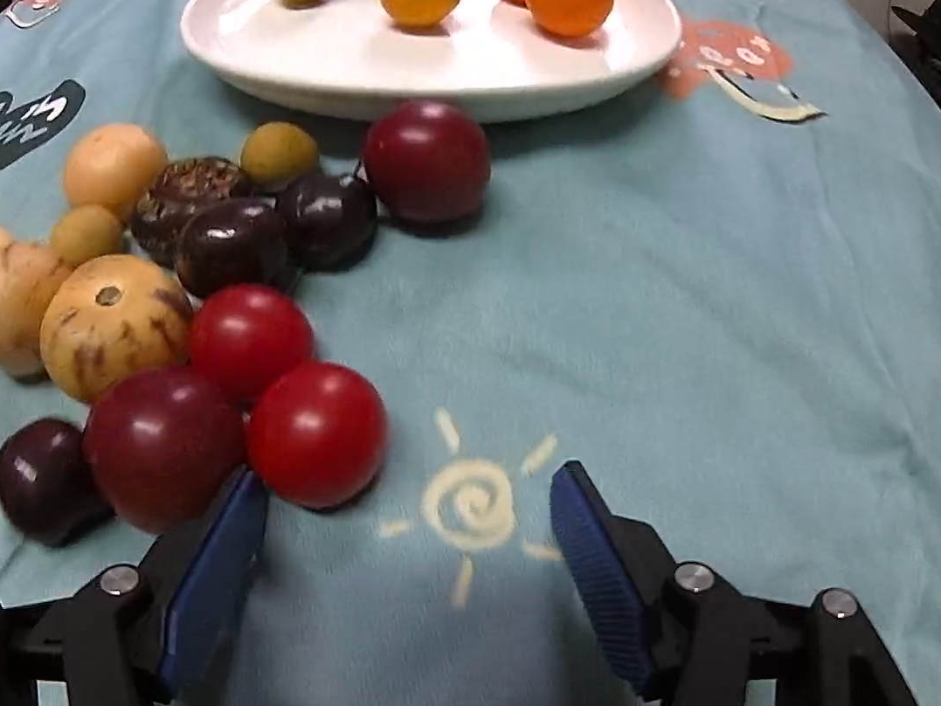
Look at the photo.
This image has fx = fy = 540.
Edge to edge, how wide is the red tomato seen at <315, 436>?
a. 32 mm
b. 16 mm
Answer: a.
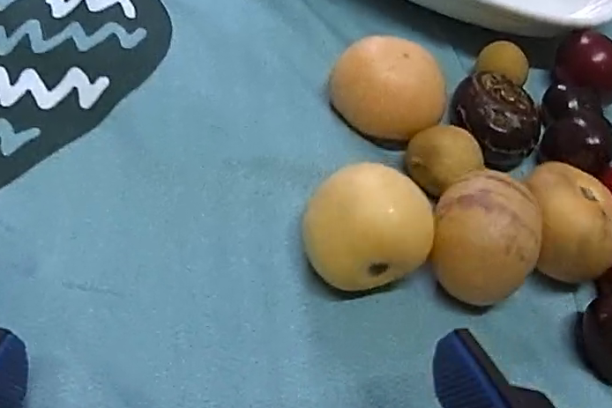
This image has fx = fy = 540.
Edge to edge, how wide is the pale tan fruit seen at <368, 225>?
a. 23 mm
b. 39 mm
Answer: b.
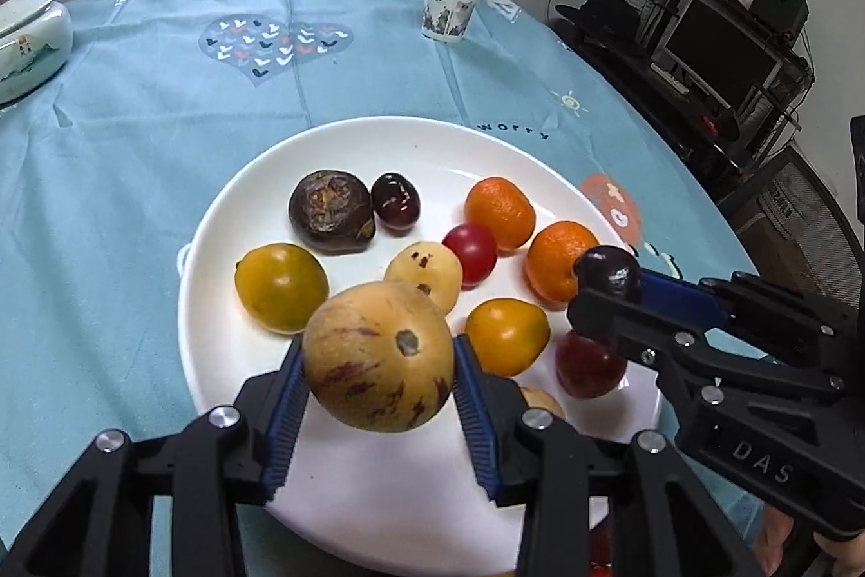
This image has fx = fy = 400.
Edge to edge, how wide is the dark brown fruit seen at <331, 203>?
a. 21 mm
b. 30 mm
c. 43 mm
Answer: c.
